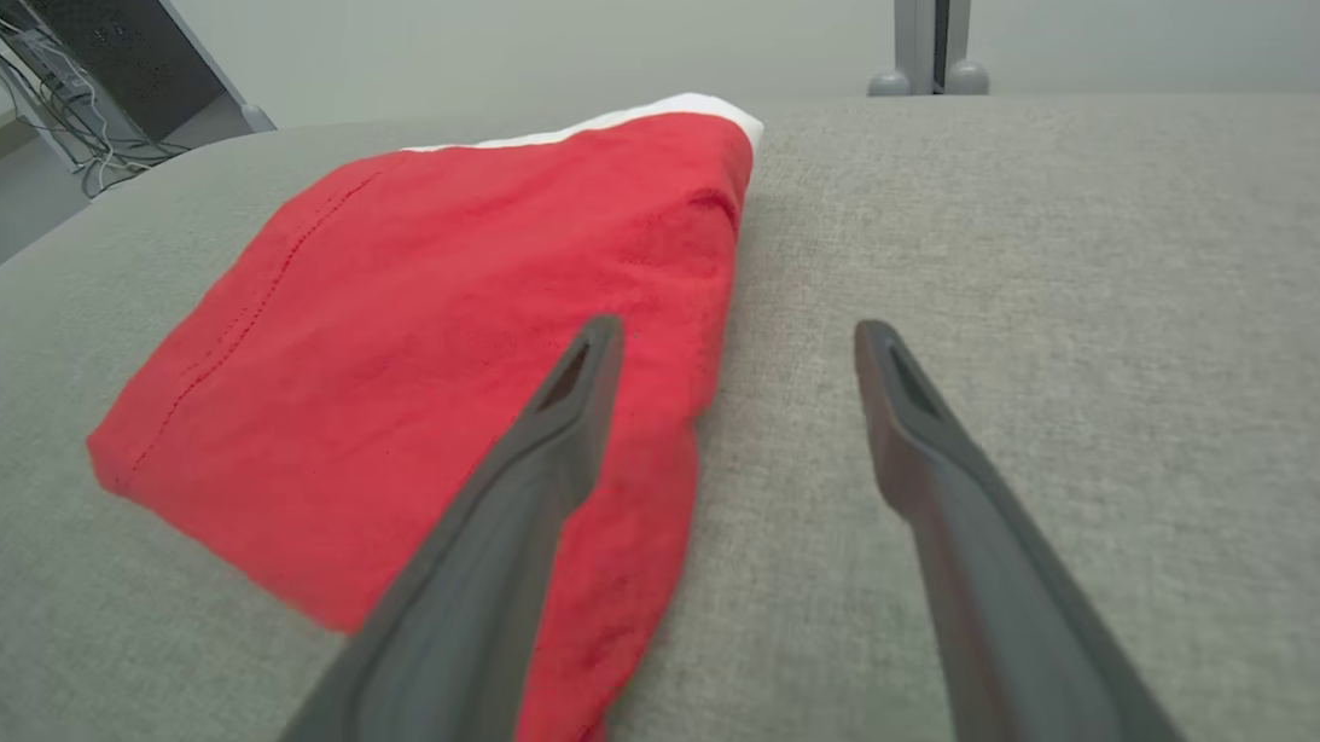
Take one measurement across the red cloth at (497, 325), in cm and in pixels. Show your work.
True span ≈ 16.0 cm
Edge pixels: (323, 624), (623, 112)
Apparent span = √((623 - 323)² + (624 - 112)²) = 593 px
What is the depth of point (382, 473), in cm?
13.0
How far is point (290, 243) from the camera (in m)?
0.184
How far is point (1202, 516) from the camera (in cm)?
11.8
